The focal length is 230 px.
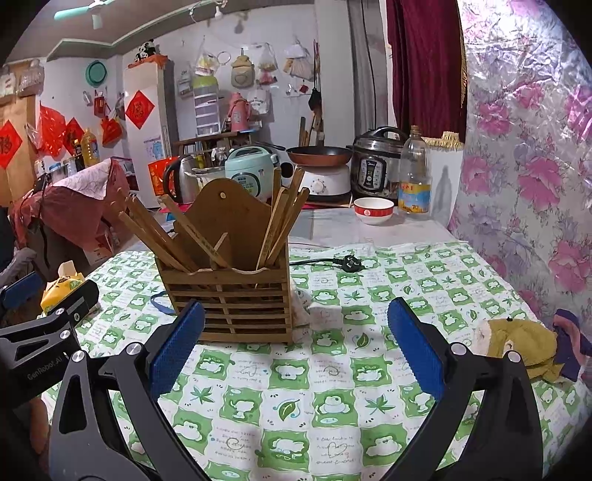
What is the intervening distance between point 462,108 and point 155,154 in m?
2.538

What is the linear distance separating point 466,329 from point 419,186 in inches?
18.70

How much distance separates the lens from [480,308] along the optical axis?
0.858 ft

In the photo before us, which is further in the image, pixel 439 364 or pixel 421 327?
pixel 421 327

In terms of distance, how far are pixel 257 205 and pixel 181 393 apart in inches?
9.28

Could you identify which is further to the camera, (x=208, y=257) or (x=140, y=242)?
(x=140, y=242)

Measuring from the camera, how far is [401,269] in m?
0.394

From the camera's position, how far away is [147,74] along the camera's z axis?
1505 mm

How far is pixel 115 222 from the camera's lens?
1.552m

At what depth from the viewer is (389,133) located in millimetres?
799

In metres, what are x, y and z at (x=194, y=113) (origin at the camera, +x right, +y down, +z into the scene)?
(-1.123, -1.350, 2.049)

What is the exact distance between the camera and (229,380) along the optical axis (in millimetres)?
210

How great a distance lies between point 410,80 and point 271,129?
1.701 m

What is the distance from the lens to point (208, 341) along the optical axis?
0.265 meters

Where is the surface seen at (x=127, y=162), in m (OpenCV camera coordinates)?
(-2.142, -0.941, 2.178)

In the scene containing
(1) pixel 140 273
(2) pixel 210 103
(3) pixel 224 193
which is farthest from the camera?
(2) pixel 210 103

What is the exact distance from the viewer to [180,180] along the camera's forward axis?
3.005ft

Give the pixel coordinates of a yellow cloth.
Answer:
(518, 347)
